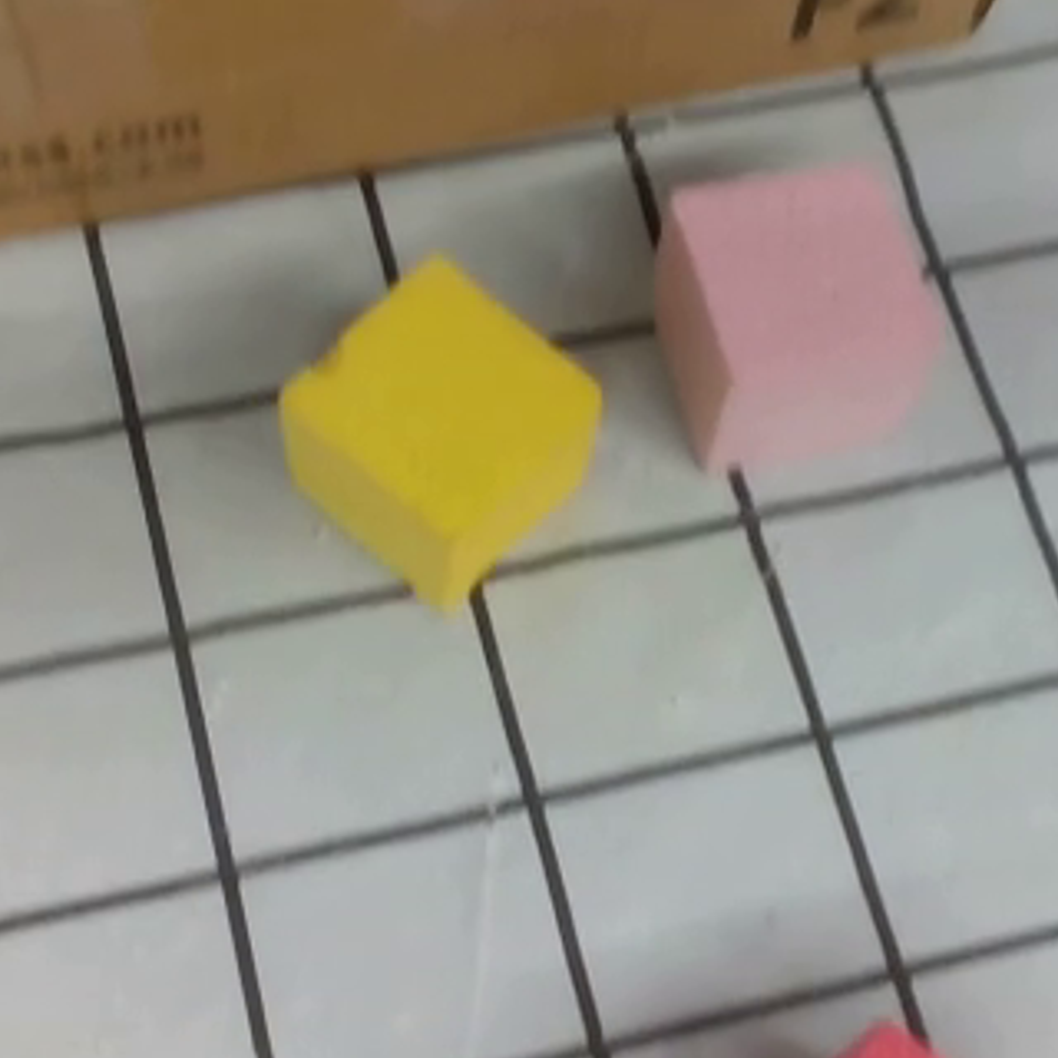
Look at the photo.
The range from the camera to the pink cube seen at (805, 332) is 12 inches.
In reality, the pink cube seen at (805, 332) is 2 inches wide.
